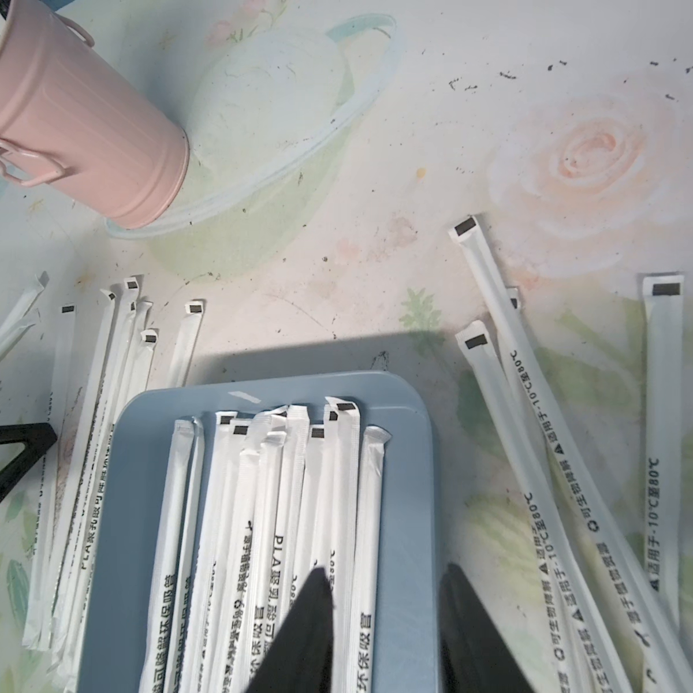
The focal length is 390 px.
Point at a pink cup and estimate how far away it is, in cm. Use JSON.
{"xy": [52, 114], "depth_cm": 23.7}
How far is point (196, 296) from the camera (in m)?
0.282
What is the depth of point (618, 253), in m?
0.183
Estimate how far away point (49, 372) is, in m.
0.331
